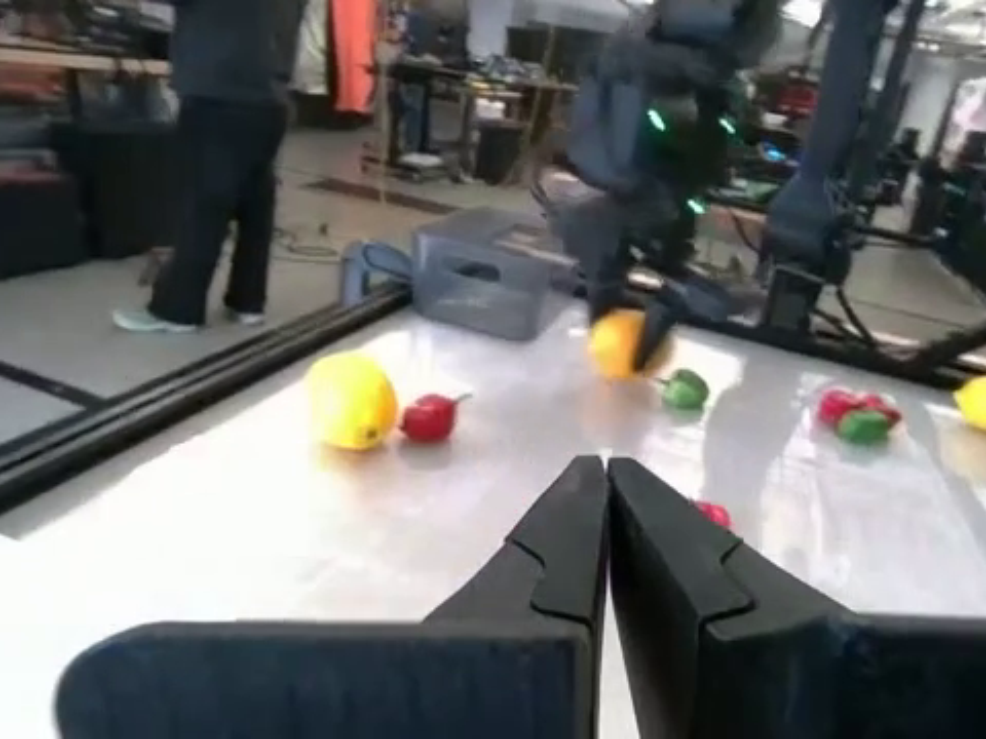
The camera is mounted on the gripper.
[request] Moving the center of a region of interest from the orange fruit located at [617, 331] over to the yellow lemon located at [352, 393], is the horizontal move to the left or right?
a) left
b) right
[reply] a)
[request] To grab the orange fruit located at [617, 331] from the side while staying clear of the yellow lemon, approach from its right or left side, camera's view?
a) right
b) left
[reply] a)
